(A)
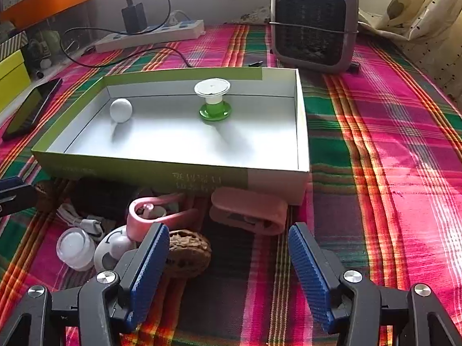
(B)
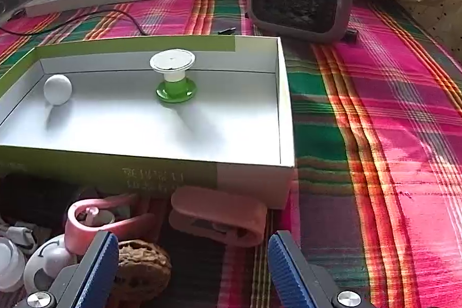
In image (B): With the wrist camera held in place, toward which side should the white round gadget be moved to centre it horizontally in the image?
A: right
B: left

A

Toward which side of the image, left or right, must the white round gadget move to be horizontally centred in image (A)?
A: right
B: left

A

